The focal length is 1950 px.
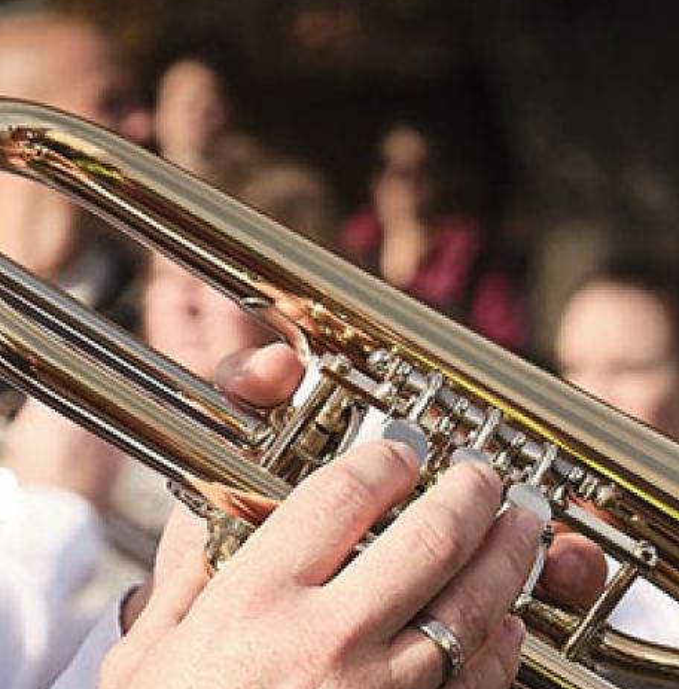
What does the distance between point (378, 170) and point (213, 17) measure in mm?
1558

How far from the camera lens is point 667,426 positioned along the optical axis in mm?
3763

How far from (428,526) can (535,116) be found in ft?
18.2

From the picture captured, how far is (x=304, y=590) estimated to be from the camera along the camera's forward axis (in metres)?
1.43

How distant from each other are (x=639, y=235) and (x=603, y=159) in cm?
41

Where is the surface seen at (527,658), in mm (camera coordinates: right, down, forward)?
(164, 273, 1701)

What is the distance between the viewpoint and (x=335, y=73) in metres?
7.15

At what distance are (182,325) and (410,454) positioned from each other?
171 cm

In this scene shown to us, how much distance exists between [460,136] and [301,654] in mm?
5682

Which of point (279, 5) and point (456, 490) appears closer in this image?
point (456, 490)

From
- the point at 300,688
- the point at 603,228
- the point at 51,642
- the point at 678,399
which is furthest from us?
the point at 603,228

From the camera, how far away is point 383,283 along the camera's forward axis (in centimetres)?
178

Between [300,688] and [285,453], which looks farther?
[285,453]

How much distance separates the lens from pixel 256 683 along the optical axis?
1417mm

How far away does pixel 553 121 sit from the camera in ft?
22.5

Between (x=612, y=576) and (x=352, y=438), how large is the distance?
0.94ft

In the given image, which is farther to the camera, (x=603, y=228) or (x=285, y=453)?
(x=603, y=228)

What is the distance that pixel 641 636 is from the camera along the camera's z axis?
214 cm

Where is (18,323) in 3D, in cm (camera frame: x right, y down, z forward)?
(-29, -2, 174)

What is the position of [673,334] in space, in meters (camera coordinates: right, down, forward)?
(0.65, -0.02, 3.84)

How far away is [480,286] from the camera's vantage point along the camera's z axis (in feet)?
17.8

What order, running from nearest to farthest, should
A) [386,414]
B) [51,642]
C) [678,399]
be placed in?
1. [386,414]
2. [51,642]
3. [678,399]

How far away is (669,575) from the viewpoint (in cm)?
180
